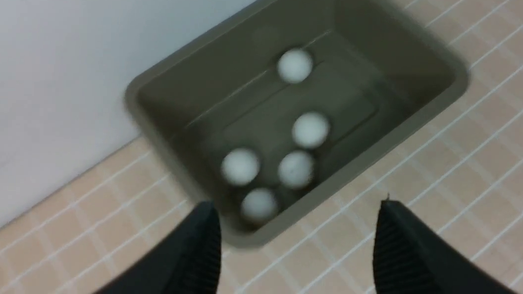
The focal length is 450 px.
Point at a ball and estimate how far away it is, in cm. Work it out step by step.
Pixel: (295, 65)
Edge pixels: (280, 76), (309, 54)
Size in pixels = sqrt((309 - 280)**2 + (76 - 54)**2) = 36 px
Real size ~ 4.4 cm
Distance = focal length * real size / size in pixels = 450 * 4.4 / 36 = 55.0 cm
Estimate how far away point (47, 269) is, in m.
0.486
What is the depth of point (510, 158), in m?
0.492
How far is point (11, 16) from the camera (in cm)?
34.5
